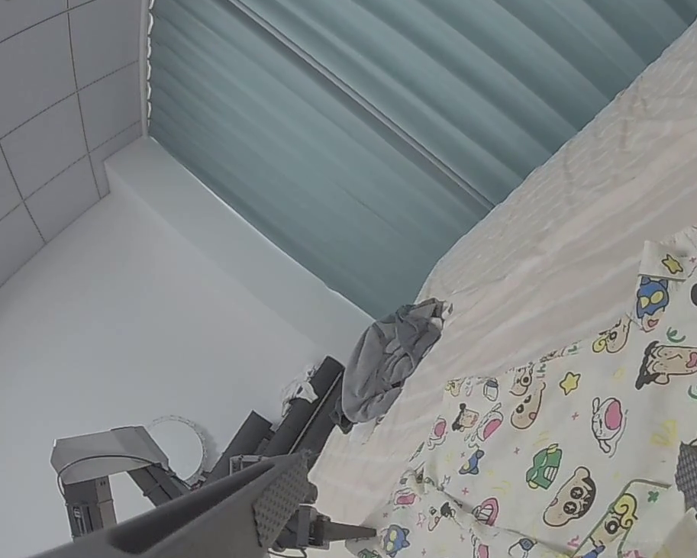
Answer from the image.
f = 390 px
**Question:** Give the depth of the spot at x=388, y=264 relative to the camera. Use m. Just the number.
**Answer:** 2.58

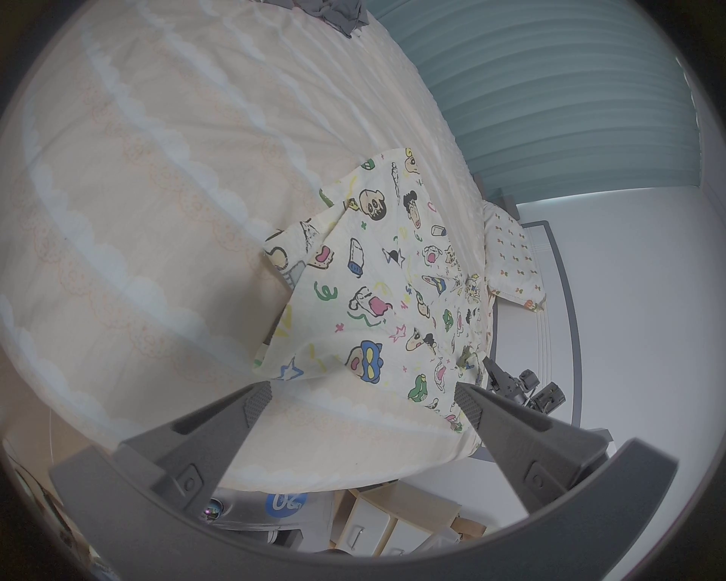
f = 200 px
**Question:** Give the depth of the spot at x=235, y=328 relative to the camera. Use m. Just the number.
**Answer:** 0.11

